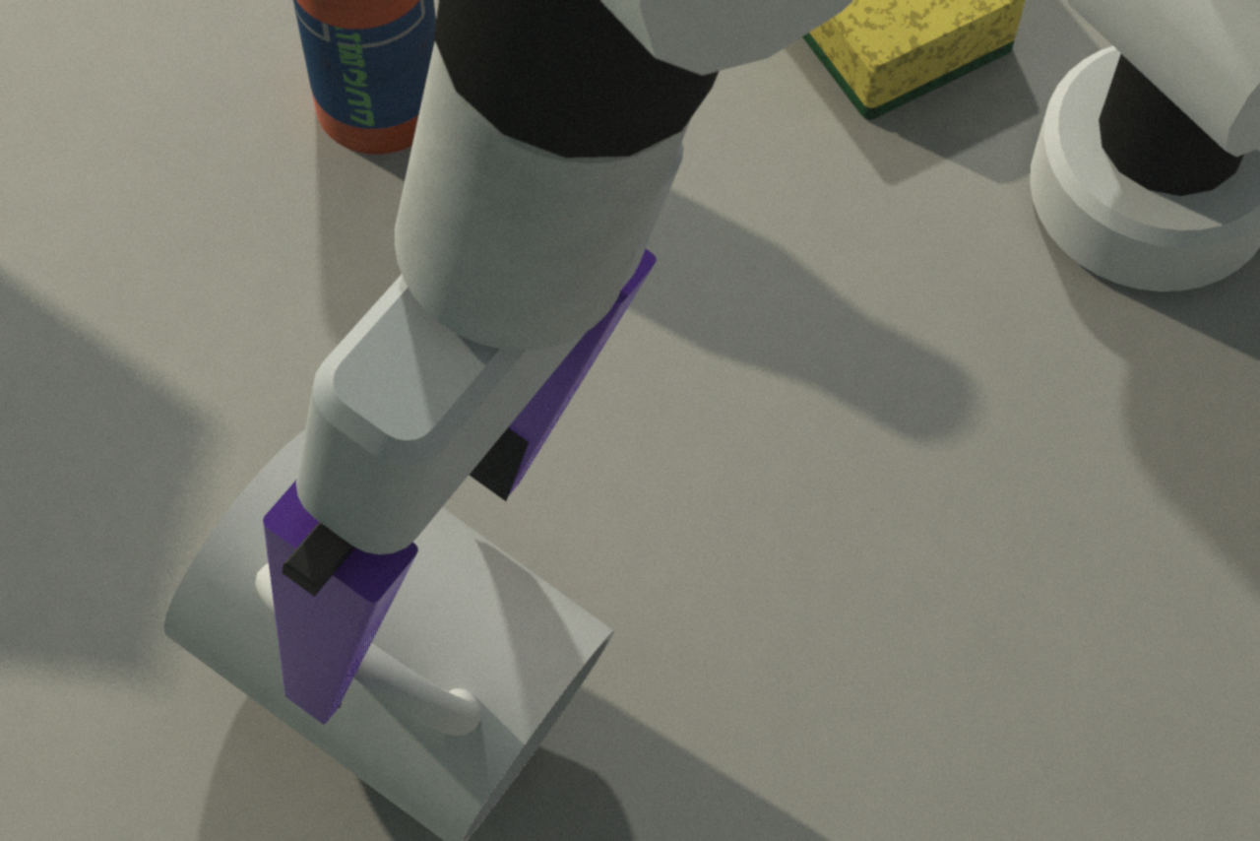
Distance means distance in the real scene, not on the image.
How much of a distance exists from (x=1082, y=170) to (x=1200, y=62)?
0.270 ft

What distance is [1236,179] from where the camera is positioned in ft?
2.332

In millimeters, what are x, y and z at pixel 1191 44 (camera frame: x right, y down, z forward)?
(161, -108, 635)

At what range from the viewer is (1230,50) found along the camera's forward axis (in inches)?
24.71

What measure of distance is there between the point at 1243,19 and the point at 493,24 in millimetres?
349

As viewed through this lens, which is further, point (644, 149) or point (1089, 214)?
point (1089, 214)

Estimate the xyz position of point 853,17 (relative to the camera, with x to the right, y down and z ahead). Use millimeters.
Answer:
(75, -136, 747)

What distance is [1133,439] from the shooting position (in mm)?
707

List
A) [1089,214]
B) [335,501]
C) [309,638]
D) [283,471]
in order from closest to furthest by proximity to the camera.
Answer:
[335,501] < [309,638] < [283,471] < [1089,214]

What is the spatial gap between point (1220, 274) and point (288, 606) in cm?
36.5

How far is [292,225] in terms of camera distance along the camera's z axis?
0.742 meters

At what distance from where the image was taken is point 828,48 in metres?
0.762

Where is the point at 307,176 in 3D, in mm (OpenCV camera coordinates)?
(-109, -82, 751)

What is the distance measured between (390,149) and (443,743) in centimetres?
24.9

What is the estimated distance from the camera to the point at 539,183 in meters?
0.368

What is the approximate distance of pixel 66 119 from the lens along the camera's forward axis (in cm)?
76.1

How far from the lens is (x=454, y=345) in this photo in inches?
16.60

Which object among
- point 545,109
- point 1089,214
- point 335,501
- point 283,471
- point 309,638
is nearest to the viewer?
point 545,109

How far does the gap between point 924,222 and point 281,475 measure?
0.257 metres

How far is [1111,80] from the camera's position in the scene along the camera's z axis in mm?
702

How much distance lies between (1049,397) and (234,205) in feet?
0.910

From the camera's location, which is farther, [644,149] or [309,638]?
[309,638]
